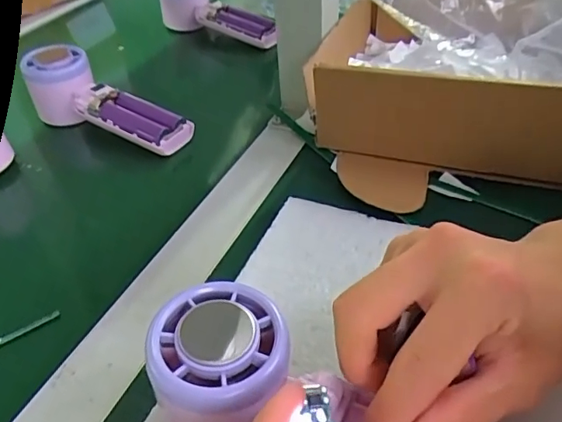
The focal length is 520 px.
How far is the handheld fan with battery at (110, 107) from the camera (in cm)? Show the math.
Edges: (21, 57), (170, 155)
Real size ≈ 15.5 cm
Size in pixels = √((170 - 21)² + (155 - 57)²) = 178 px
Distance = focal length × real size / size in pixels = 520 × 15.5 / 178 = 45.3 cm
